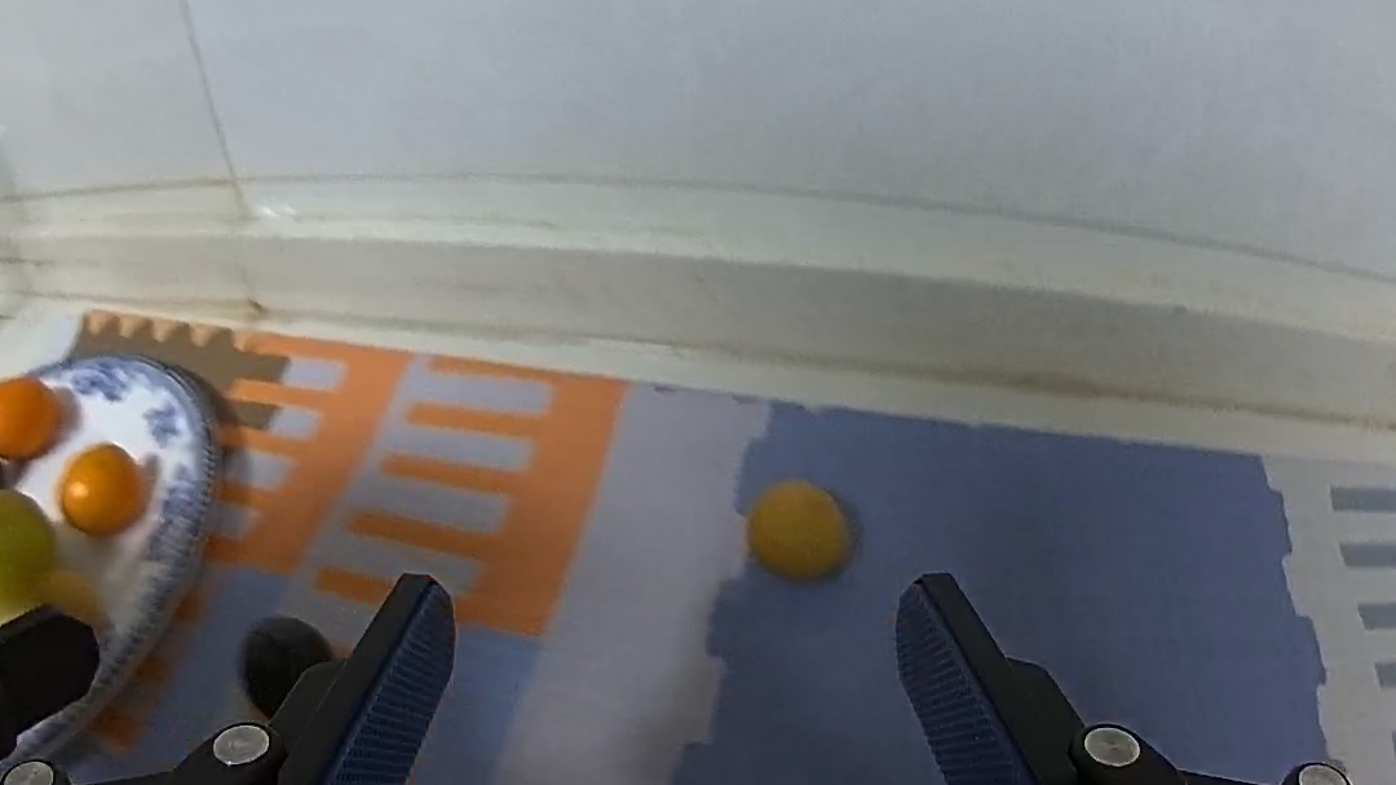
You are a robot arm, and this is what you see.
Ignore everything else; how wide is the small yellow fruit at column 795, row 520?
29 mm
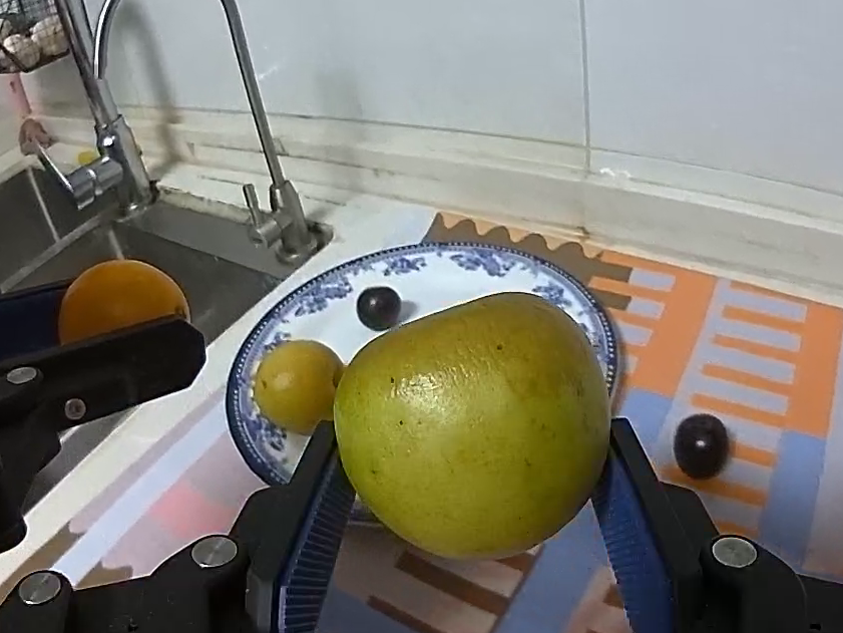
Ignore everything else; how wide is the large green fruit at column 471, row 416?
46 mm
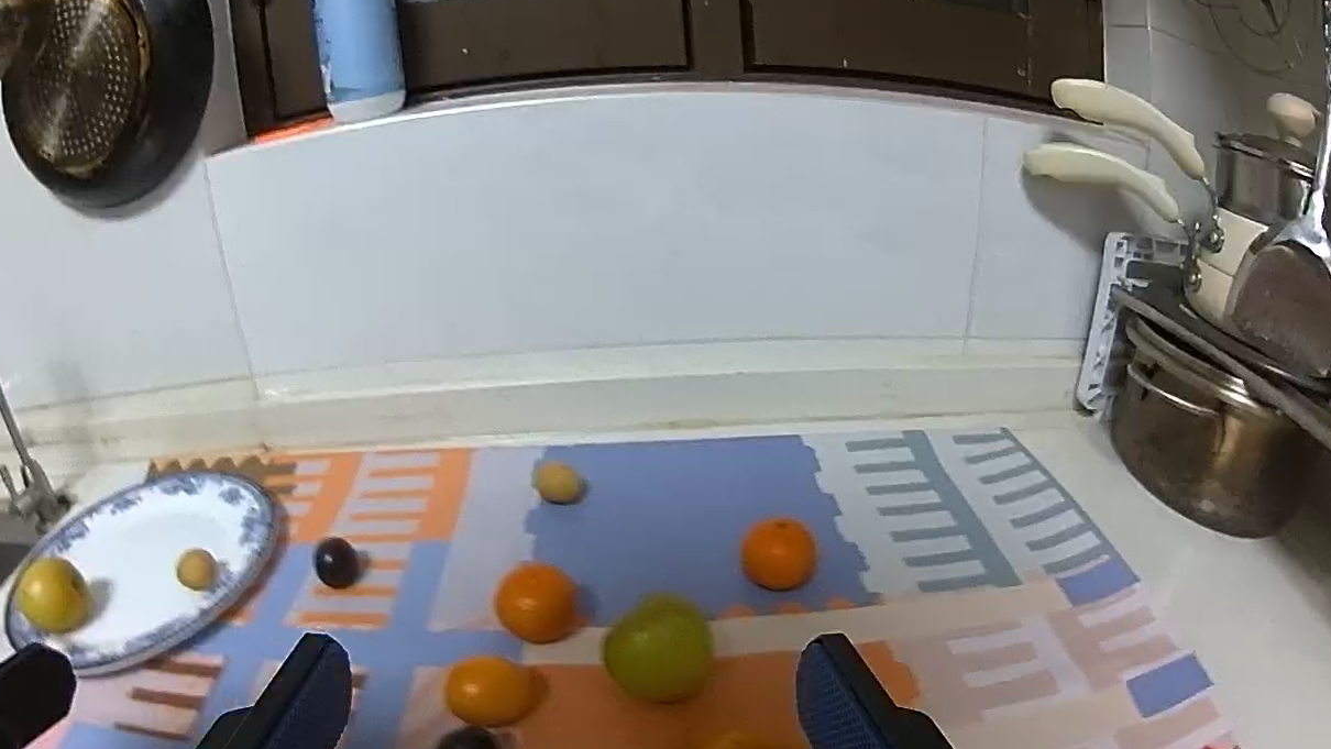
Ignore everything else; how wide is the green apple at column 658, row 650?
46 mm
